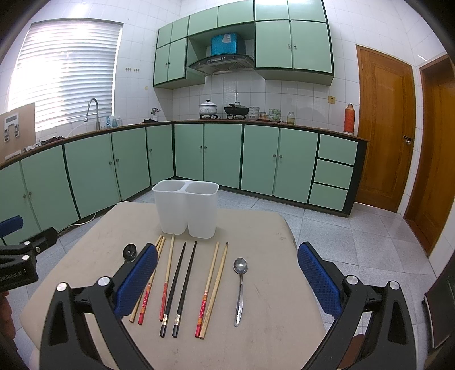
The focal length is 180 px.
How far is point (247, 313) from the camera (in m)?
0.23
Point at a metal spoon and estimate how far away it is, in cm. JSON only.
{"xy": [240, 287], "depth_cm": 28.5}
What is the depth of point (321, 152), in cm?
137.9
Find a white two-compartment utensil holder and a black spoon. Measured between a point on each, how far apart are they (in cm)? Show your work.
White two-compartment utensil holder: at (186, 210), depth ≈ 39.9 cm
Black spoon: at (130, 252), depth ≈ 33.4 cm
Offset in the image plane ≈ 15.4 cm
Depth offset = 39.9 − 33.4 = 6.5 cm
Total distance = √(offset in the image plane² + depth offset²) = √(15.4² + 6.5²) = 16.7 cm
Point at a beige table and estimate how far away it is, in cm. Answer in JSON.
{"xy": [273, 327], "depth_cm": 20.6}
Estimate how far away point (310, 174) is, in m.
1.50
